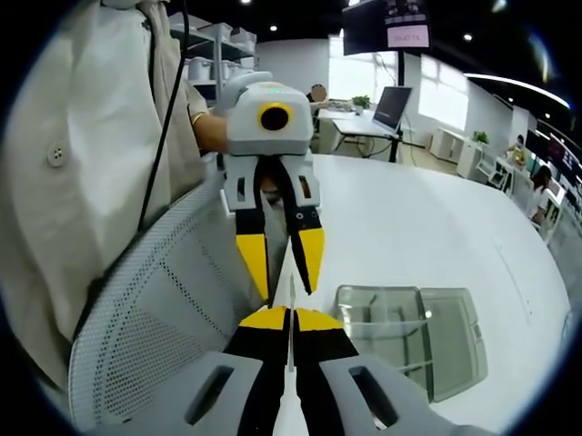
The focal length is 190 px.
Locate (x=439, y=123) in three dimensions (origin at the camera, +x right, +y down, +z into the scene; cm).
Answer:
(366.2, -243.0, 323.0)

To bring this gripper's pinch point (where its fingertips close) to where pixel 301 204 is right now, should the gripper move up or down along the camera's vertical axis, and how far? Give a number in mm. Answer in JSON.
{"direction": "up", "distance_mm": 76}

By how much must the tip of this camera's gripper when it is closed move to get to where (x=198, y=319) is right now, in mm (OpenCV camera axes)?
(-110, 50, 56)

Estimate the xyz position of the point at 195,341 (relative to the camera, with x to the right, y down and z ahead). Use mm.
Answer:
(-108, 133, 165)

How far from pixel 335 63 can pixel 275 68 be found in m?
1.432

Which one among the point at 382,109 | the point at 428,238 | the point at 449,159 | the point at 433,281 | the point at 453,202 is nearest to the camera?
the point at 433,281

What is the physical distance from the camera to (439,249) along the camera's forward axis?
12.37 inches

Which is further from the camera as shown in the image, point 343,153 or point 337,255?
point 343,153

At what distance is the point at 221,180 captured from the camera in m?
0.252

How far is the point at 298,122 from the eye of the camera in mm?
146

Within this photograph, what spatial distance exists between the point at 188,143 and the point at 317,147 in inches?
112.85

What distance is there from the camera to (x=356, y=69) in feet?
10.735

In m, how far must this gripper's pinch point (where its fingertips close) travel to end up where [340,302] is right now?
0.136

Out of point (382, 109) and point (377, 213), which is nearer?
point (377, 213)

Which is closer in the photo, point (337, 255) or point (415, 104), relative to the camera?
point (337, 255)

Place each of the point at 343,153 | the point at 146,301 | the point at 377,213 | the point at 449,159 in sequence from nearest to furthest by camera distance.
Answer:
1. the point at 146,301
2. the point at 377,213
3. the point at 343,153
4. the point at 449,159

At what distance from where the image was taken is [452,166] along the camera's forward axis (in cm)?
297.6

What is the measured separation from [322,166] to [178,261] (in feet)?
1.854

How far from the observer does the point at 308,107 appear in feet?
0.454

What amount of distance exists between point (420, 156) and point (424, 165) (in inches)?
24.69

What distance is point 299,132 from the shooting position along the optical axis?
0.154 m

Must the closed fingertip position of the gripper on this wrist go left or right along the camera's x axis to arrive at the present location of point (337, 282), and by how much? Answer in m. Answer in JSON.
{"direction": "right", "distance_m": 0.067}

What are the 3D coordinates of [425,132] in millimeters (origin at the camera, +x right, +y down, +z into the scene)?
(3277, -2211, 3502)

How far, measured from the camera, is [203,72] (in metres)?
1.356

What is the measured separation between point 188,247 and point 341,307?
0.696ft

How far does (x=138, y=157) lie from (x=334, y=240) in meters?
0.329

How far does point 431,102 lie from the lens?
3.022 metres
